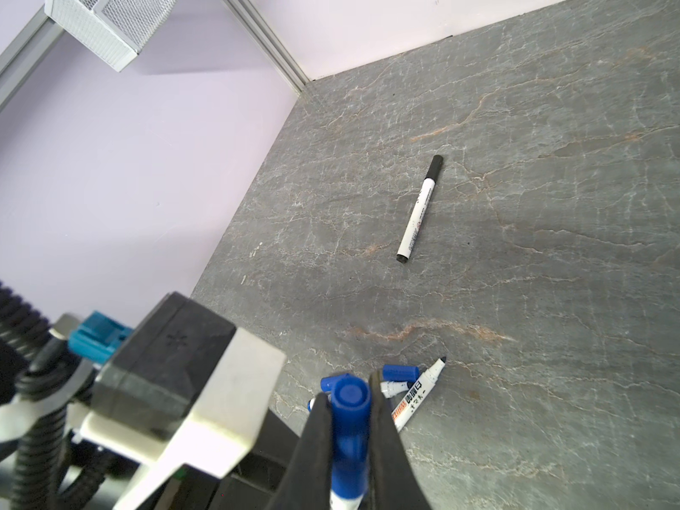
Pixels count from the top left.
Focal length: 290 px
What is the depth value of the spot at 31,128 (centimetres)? Around 46.8 centimetres
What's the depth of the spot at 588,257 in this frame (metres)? Around 0.231 metres
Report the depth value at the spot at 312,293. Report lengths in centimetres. Around 40.8 centimetres
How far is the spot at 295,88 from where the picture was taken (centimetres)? Around 74.0 centimetres
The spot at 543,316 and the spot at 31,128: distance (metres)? Around 0.743 metres
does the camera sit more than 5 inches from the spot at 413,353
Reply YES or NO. YES
